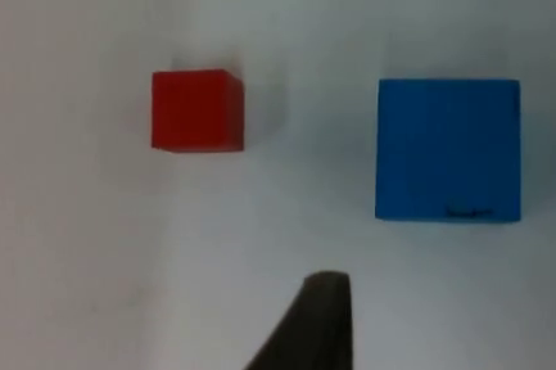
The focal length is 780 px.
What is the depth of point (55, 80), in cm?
33.6
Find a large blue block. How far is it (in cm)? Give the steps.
Pixel: (448, 150)
Edge pixels: (376, 150), (520, 150)
Size in pixels = 520 - 376 = 144 px
Actual size ≈ 4.9 cm
Distance from the camera = focal length × actual size / size in pixels = 780 × 4.9 / 144 = 26.5 cm
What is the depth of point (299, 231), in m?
0.317
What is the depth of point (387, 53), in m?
0.328
